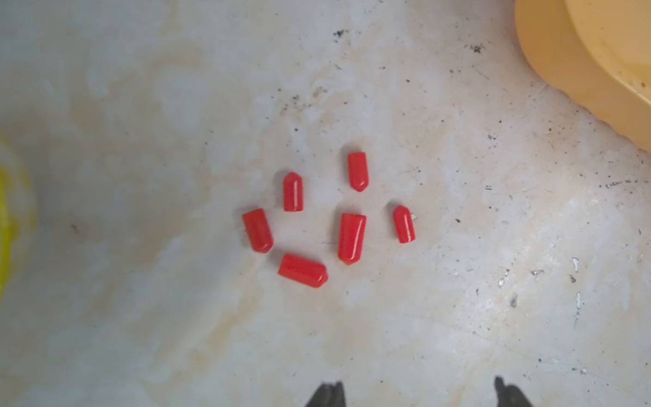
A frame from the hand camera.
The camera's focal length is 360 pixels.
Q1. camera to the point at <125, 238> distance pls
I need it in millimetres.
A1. That's 196 millimetres.

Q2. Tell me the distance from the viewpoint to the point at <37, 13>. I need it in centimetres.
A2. Estimated at 18.4 centimetres.

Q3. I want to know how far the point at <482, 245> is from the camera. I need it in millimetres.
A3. Roughly 188 millimetres.

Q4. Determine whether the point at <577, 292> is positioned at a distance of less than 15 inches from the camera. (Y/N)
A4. Y

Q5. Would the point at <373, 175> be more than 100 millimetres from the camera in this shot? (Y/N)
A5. Y

